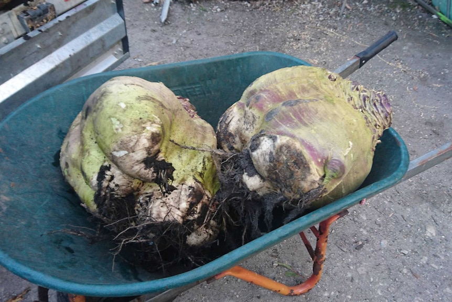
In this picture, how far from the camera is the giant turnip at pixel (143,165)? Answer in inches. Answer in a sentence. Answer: The giant turnip at pixel (143,165) is at a depth of 36.9 inches.
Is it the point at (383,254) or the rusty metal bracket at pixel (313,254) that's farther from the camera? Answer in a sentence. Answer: Of the point at (383,254) and the rusty metal bracket at pixel (313,254), the one sitting further away is the point at (383,254).
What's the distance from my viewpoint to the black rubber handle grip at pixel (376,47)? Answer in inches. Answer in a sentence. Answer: The z-distance from the camera to the black rubber handle grip at pixel (376,47) is 48.2 inches.
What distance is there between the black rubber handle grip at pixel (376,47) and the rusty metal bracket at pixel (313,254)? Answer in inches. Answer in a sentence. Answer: Measured in 3D, the distance from the black rubber handle grip at pixel (376,47) to the rusty metal bracket at pixel (313,254) is 20.3 inches.
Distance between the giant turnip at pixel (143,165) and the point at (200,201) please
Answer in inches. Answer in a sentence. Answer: The point at (200,201) lies at a distance from the giant turnip at pixel (143,165) of about 5.2 inches.
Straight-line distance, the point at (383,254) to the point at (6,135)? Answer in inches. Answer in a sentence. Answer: Taking depth into account, the point at (383,254) and the point at (6,135) are 38.0 inches apart.
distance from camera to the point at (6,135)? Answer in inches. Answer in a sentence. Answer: Along the camera's viewing axis, the point at (6,135) is 39.5 inches out.
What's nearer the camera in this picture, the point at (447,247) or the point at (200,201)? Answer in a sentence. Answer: Between the point at (447,247) and the point at (200,201), the one closer to the camera is the point at (200,201).
